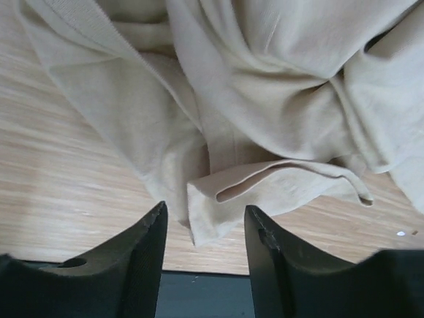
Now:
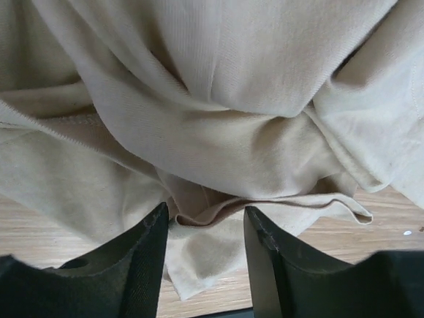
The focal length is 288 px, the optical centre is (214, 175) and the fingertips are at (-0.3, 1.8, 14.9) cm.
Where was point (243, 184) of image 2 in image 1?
[269, 139]
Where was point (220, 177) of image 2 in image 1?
[253, 128]
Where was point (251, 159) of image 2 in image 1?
[280, 121]
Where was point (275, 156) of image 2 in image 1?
[300, 121]
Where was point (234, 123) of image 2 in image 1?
[272, 85]
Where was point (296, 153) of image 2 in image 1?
[318, 124]
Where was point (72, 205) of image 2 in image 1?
[126, 133]
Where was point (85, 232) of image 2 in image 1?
[131, 160]
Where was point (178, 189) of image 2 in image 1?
[213, 138]
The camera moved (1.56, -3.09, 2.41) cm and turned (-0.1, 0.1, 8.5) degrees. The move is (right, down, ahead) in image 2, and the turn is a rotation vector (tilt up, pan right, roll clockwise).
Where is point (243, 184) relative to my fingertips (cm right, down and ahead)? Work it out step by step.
In image 1: (269, 139)
Lens distortion: small
Without the rotation = (269, 139) rotated by (0.1, -0.1, -8.5) degrees = (263, 131)
Shift in y = 131 - 184 = -53 px
Pixels from centre = 131 - 175 = -44 px
Depth = (focal length × move down - pixels from centre × move ahead) / shift = (288 × (-3.09) - (-44) × 2.41) / (-53) = (-889.92 - (-106.04)) / (-53) = -783.88 / (-53) = 14.8 cm
Right of the camera = (x - centre x) × depth / focal length = (243 - 214) × 14.8 / 288 = 1.5 cm
Down from the camera = (y - centre y) × depth / focal length = (184 - 175) × 14.8 / 288 = 0.5 cm
From the fingertips = (right, down, depth) - fingertips = (1.5, 0.5, 14.8) - (-0.3, 1.8, 14.9) = (1.8, -1.3, -0.1) cm
Would the fingertips close on that exact spot? maybe
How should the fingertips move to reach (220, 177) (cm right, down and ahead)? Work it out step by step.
In image 1: (253, 128)
Lens distortion: small
Without the rotation = (253, 128) rotated by (0.1, -0.1, -8.5) degrees = (245, 122)
Shift in y = 122 - 177 = -55 px
Pixels from centre = 122 - 175 = -53 px
Depth = (focal length × move down - pixels from centre × move ahead) / shift = (288 × (-3.09) - (-53) × 2.41) / (-55) = (-889.92 - (-127.73)) / (-55) = -762.19 / (-55) = 13.9 cm
Right of the camera = (x - centre x) × depth / focal length = (220 - 214) × 13.9 / 288 = 0.3 cm
Down from the camera = (y - centre y) × depth / focal length = (177 - 175) × 13.9 / 288 = 0.1 cm
From the fingertips = (right, down, depth) - fingertips = (0.3, 0.1, 13.9) - (-0.3, 1.8, 14.9) = (0.6, -1.7, -1.0) cm
Would the fingertips close on that exact spot? no
